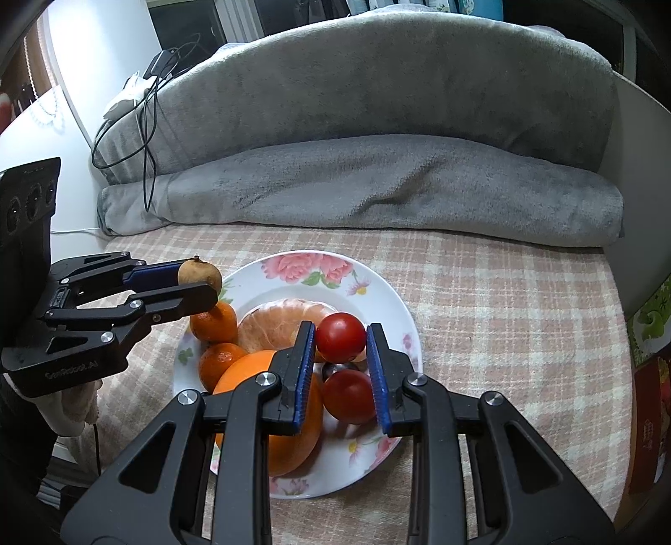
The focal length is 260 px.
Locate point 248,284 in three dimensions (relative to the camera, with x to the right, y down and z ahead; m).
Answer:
(-0.073, 0.016, 0.204)

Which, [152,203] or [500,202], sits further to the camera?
[152,203]

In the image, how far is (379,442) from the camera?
11.2 centimetres

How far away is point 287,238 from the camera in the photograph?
0.883 ft

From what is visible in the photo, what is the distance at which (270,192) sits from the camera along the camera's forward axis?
266 millimetres

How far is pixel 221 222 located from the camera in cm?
30.9

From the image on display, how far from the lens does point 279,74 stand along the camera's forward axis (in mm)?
195

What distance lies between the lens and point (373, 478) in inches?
4.64

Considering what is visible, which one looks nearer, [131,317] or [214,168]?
[131,317]

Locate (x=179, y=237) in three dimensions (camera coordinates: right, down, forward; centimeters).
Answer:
(-22.6, -3.9, 32.1)

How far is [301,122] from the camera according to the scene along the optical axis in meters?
0.236

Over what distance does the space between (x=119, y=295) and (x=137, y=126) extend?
0.259 metres

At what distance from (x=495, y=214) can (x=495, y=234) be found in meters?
0.021

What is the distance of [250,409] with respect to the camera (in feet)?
0.206

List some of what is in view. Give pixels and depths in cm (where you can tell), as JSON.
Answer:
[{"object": "peeled mandarin", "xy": [281, 321], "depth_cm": 17.6}, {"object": "red box", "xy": [648, 419]}, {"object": "red tomato", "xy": [348, 396], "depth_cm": 12.0}, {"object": "cherry tomato", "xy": [340, 338], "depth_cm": 11.3}, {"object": "rolled grey blanket", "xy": [377, 185], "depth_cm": 22.8}, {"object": "white flowered plate", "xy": [389, 302], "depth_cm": 16.4}]

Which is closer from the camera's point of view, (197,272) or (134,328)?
(134,328)

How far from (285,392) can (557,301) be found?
220mm

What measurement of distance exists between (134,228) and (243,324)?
36.6cm
